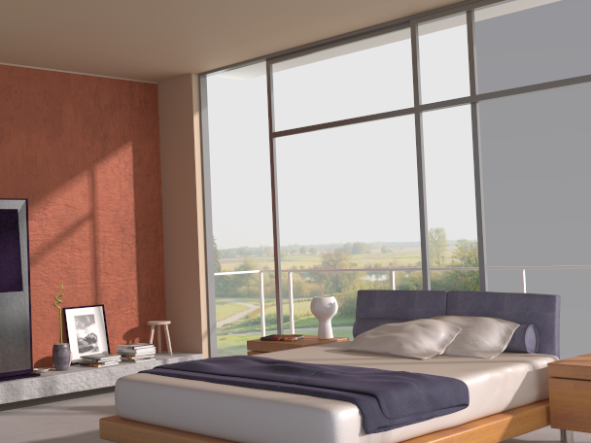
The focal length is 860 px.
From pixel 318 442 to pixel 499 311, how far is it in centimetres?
238

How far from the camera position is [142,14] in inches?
258

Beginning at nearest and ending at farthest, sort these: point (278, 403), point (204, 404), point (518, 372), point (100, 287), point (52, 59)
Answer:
1. point (278, 403)
2. point (204, 404)
3. point (518, 372)
4. point (52, 59)
5. point (100, 287)

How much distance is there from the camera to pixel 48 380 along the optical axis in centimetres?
746

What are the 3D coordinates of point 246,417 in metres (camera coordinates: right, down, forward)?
(-0.25, 1.01, 4.42)

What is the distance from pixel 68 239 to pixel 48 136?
1024 mm

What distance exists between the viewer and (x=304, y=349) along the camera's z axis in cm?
635

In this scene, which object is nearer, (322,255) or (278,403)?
(278,403)

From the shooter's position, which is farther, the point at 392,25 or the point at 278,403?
the point at 392,25

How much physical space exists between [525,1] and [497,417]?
344 centimetres

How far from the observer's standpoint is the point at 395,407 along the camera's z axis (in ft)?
14.1

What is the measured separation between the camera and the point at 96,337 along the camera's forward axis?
8.44 meters

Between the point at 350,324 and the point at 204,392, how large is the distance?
21613 mm

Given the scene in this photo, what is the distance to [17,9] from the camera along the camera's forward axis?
6234mm

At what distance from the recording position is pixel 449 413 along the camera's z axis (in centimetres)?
464

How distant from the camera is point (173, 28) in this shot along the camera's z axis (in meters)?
7.04

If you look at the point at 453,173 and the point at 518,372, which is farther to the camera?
the point at 453,173

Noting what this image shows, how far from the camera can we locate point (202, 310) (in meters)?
8.78

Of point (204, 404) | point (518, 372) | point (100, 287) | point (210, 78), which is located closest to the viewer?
point (204, 404)

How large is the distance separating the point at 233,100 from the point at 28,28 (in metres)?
19.2

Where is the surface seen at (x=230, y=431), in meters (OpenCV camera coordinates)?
(-0.34, 1.10, 4.51)

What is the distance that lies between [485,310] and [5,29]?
14.1ft

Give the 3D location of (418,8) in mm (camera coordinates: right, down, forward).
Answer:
(962, -1677, 6849)
